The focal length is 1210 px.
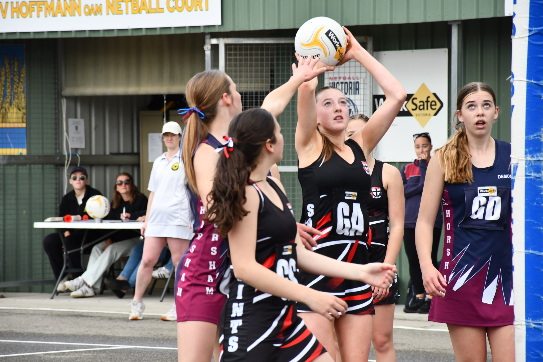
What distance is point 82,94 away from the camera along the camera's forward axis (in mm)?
18875

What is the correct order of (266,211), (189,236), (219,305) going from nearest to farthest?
1. (266,211)
2. (219,305)
3. (189,236)

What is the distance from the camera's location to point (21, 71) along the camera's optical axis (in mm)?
18703

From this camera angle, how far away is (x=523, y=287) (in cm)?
548

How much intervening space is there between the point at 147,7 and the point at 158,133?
5.86m

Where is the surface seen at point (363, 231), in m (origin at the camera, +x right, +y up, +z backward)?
(0.54, -0.30, -7.11)

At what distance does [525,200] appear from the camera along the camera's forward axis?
216 inches

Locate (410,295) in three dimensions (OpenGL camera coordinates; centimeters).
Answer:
(180, -149, -1569)

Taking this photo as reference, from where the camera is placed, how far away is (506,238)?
22.8ft

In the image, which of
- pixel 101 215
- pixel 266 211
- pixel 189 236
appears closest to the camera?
pixel 266 211

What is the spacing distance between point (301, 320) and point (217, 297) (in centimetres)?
84

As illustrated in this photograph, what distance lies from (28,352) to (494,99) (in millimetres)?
6414

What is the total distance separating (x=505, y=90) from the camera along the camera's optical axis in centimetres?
1556

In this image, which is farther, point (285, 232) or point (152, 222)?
point (152, 222)

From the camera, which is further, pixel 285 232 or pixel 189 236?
pixel 189 236

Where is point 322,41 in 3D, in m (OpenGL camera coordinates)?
(0.32, 0.88, -7.64)

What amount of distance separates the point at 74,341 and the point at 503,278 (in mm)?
7283

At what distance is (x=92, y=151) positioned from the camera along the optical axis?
21094mm

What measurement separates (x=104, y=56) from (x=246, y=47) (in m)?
2.94

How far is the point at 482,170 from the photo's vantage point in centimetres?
712

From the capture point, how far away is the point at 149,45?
1833 centimetres

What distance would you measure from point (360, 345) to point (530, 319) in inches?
59.2

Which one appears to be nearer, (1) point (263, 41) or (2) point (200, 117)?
(2) point (200, 117)
